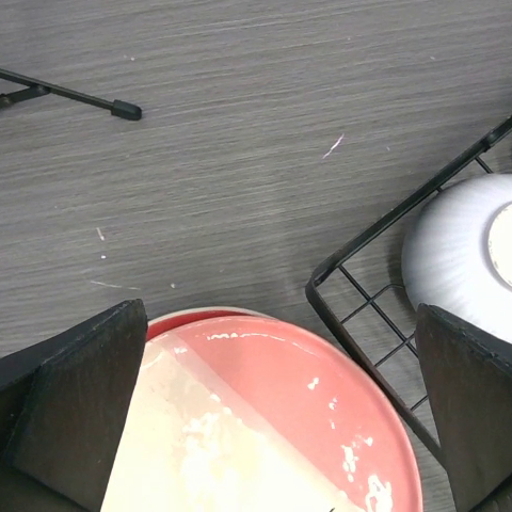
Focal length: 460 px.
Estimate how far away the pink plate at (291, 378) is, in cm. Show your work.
Actual span ~ 15.4 cm
Edges: (207, 320), (420, 484)
Apparent span = sqrt((420 - 207)**2 + (484 - 320)**2) = 269 px
Depth = focal length * actual span / apparent span = 460 * 15.4 / 269 = 26.3 cm
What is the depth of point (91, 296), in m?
0.331
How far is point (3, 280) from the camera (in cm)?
33.1
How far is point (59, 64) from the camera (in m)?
0.365
